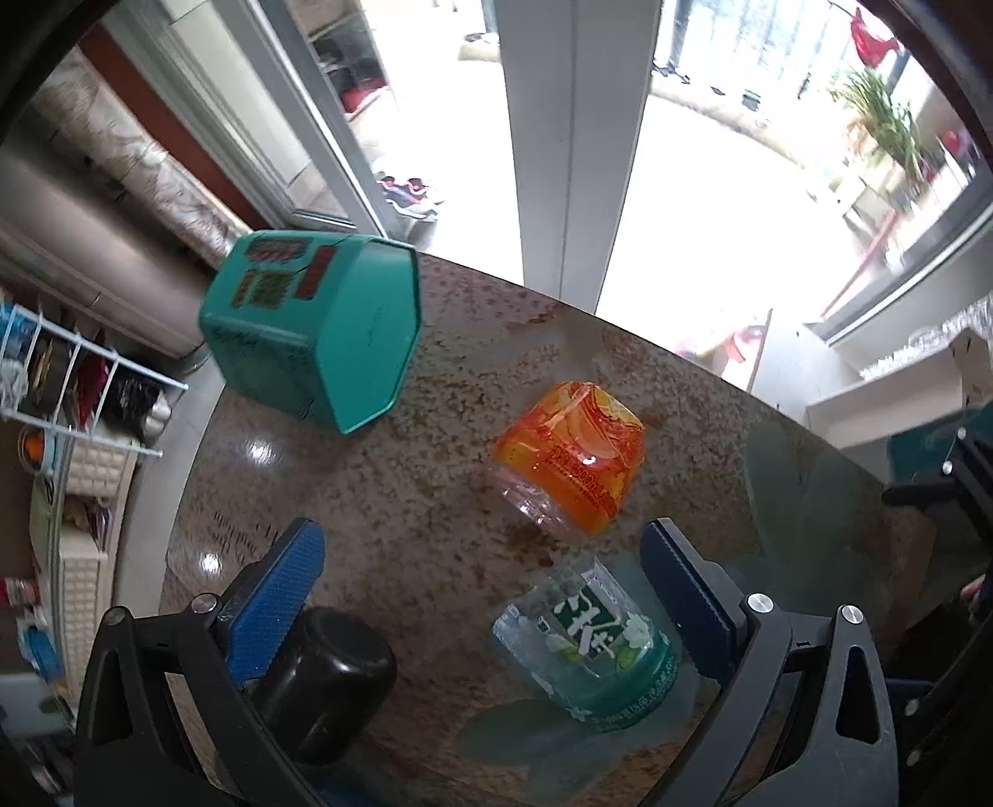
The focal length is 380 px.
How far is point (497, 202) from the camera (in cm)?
112.2
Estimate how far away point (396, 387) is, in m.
0.230
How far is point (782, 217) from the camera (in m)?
0.993
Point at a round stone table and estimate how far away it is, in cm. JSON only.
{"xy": [447, 347], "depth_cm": 23.5}
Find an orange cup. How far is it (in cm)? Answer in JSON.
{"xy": [568, 460], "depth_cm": 15.0}
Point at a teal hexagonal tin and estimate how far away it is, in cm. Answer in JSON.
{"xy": [311, 322], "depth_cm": 13.8}
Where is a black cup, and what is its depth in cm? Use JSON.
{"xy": [329, 677], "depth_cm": 14.0}
